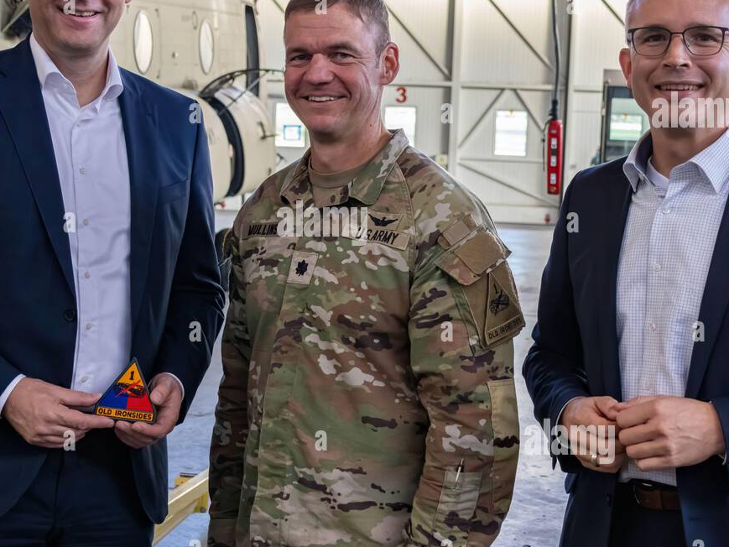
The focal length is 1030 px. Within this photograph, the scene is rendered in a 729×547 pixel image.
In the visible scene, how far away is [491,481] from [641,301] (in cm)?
46

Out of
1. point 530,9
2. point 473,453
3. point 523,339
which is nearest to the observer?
point 473,453

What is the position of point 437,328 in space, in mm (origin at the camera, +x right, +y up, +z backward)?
(137, -103, -1954)

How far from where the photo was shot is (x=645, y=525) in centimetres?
200

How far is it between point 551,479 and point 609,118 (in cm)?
758

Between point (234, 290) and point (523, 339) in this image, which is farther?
point (523, 339)

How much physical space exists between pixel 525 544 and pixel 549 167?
8.29 m

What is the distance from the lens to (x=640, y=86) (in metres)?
2.05

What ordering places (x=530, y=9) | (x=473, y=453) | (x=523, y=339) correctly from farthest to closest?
(x=530, y=9) > (x=523, y=339) > (x=473, y=453)

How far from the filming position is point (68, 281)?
2.10m

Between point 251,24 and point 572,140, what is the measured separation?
1277cm

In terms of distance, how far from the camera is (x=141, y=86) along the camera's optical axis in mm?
2311

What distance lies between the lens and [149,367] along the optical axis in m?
2.22

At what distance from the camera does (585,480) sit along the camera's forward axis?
6.83 feet

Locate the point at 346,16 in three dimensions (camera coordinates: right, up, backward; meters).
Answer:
(-0.04, 0.50, -2.02)

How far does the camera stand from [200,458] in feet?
19.2

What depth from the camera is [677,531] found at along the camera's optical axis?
6.47 feet

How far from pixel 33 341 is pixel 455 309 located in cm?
87

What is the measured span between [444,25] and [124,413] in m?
22.3

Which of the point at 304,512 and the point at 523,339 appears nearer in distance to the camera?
the point at 304,512

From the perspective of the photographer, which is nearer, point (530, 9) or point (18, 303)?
point (18, 303)

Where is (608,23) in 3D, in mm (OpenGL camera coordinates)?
(5352, 5499, -22886)

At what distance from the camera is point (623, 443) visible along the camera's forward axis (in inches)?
74.2
